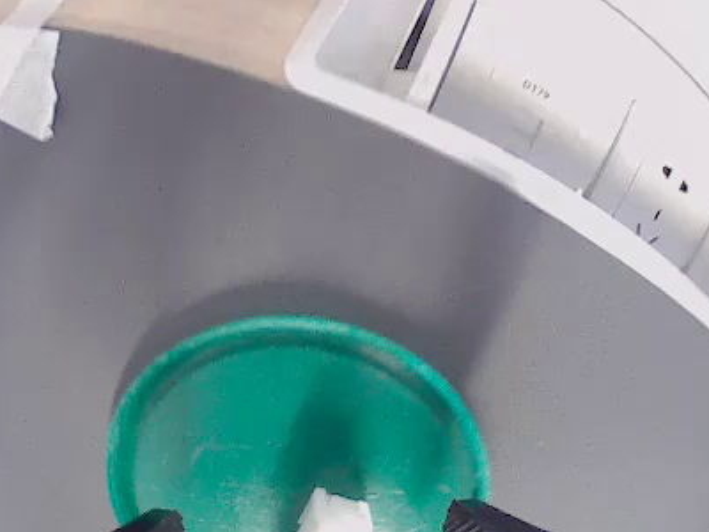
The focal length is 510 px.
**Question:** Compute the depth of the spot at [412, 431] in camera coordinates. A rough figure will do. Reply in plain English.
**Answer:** Roughly 98 millimetres.

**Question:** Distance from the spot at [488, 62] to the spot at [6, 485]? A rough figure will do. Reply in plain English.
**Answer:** The distance is about 189 millimetres.

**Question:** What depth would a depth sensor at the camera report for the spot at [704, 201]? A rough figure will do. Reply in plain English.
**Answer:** Roughly 118 millimetres.

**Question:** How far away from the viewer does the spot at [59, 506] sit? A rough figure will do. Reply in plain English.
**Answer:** Maybe 96 millimetres.

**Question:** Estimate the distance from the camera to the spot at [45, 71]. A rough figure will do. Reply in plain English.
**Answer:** The depth is 102 millimetres.

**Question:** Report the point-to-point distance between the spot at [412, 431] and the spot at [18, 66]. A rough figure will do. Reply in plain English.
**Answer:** 148 millimetres

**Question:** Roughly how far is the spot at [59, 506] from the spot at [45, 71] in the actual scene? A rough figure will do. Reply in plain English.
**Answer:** Around 123 millimetres, point to point.

